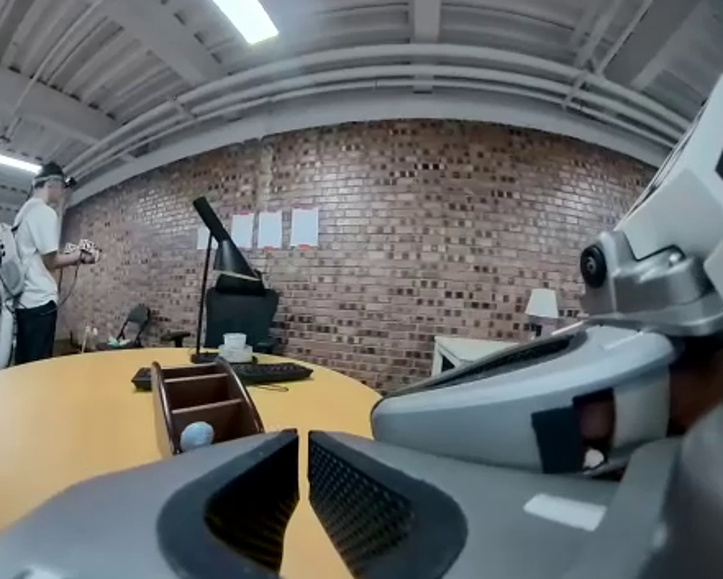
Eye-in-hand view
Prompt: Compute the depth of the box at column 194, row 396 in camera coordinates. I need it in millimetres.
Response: 247 millimetres

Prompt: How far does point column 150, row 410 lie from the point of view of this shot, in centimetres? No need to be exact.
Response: 31 centimetres

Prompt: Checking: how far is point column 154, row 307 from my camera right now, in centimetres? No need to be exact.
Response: 203 centimetres

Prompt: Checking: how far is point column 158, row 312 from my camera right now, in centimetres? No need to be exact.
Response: 201 centimetres

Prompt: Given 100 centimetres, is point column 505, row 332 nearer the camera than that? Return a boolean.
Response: false

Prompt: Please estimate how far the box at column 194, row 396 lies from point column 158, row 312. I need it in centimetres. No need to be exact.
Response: 259 centimetres

